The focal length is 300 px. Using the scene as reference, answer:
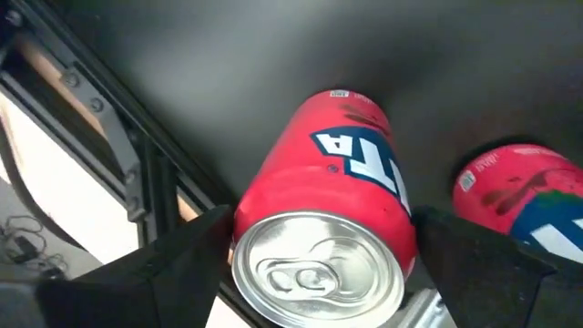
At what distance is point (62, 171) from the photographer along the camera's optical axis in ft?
0.884

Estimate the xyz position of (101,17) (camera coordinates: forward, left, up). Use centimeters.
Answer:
(19.8, 13.1, 10.1)

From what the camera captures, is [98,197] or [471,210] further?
[98,197]

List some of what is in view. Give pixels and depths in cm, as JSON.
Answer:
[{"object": "red can", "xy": [329, 200], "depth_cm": 8.8}]

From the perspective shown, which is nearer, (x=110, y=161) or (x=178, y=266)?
(x=178, y=266)

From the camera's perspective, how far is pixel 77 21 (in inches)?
8.01

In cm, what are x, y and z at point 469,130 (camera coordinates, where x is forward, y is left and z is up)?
(18.6, -11.1, 2.3)

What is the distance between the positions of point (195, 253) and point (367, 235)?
1.98 inches

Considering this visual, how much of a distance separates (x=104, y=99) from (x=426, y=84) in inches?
8.39

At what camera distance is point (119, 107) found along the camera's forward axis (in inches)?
8.19

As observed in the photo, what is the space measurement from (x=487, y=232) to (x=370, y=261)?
0.033 m

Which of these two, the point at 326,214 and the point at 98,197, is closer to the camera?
the point at 326,214

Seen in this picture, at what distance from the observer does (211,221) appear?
0.093 meters

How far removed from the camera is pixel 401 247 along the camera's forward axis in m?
0.090

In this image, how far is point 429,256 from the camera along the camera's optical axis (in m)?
0.096

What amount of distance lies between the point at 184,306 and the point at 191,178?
0.533ft

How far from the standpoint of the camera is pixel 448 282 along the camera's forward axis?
8.6 centimetres

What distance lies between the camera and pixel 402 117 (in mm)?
191
